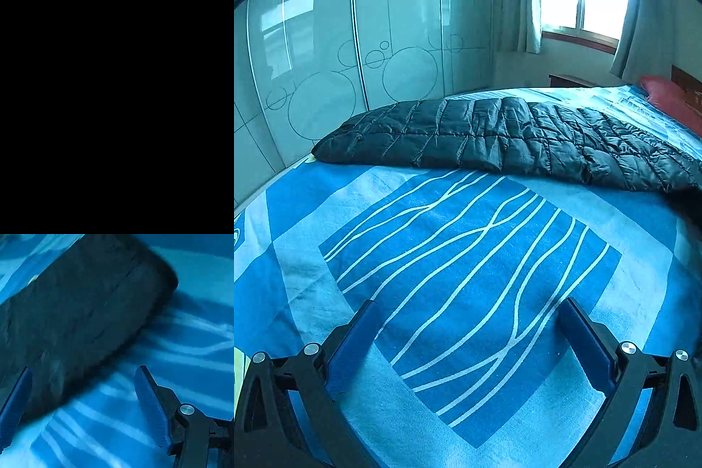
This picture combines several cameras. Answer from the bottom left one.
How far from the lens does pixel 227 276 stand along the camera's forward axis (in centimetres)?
12.2

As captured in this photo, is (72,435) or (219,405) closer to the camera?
(219,405)

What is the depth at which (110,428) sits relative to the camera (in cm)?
11.9

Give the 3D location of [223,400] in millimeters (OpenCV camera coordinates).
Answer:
(59, 28, 98)

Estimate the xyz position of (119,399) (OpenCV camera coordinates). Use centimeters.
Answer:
(0.2, 3.1, 12.6)

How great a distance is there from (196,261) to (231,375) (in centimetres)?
9.0

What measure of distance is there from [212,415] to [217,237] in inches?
5.42

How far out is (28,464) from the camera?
12.7cm

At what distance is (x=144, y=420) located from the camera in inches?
4.47

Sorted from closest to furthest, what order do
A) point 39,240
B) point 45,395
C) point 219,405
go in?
point 219,405 → point 45,395 → point 39,240

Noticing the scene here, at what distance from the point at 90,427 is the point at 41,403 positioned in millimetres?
45

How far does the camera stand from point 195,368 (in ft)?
0.37

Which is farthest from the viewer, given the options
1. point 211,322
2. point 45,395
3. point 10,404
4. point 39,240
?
point 39,240

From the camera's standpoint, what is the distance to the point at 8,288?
10.88 inches

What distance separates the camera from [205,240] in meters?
0.14

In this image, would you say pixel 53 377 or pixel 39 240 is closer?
pixel 53 377

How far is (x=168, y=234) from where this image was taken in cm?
16.3

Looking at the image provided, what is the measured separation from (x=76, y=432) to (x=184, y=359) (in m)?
0.08

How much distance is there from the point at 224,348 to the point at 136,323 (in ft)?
0.19

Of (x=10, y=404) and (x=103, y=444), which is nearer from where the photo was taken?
(x=10, y=404)

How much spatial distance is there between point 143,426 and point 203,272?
11.3 centimetres

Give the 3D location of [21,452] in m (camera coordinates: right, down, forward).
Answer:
(-0.071, 0.085, 0.134)

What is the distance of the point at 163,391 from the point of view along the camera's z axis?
92mm
